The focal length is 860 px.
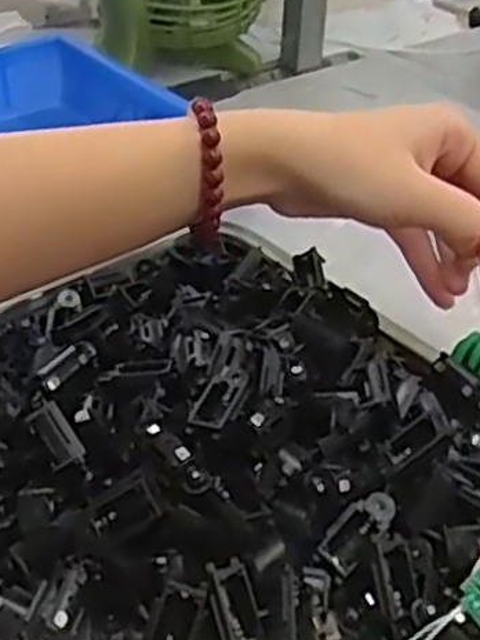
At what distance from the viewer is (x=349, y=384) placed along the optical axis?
15.83 inches

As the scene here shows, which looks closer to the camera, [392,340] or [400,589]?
[400,589]

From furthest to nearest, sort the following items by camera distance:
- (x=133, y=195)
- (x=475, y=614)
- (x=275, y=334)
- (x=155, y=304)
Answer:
(x=155, y=304) → (x=275, y=334) → (x=133, y=195) → (x=475, y=614)

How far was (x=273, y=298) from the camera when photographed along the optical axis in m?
0.458

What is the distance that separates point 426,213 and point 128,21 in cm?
42.4

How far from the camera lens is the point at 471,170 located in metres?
0.370

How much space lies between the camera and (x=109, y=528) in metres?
0.334

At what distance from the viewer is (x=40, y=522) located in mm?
340

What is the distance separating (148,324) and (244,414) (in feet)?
0.334

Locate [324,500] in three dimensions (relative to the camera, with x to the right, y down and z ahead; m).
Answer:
(0.033, 0.068, 0.345)

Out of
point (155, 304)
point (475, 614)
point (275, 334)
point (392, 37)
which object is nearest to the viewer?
point (475, 614)

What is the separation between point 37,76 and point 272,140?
37.8 centimetres

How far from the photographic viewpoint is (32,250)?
33.6 centimetres

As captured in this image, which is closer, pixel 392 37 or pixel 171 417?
pixel 171 417

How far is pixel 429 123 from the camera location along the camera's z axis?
35.7 cm

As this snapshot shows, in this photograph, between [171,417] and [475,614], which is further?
[171,417]

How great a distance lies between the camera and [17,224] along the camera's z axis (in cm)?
33.0

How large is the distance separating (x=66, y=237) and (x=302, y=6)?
510 millimetres

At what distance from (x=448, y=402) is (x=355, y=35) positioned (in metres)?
0.585

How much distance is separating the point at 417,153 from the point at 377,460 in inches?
5.04

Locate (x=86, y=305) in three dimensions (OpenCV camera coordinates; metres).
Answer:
(-0.080, -0.008, 0.450)

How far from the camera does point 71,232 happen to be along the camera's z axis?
343 mm

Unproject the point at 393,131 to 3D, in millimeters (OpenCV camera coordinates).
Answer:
(64, -79, 351)
